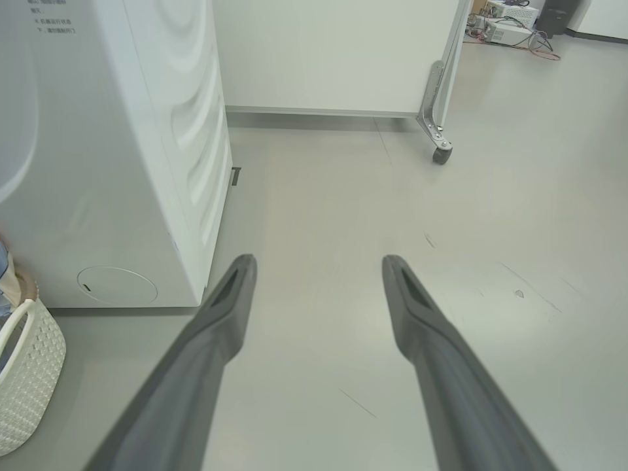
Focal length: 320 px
[INFO] the surface at column 250, row 358–the surface at column 18, row 181 distance: 36 centimetres
[INFO] d(the caster at column 441, row 155, the surface at column 508, row 334): 54 centimetres
[INFO] the caster at column 441, row 155 distance from viewpoint: 91 centimetres
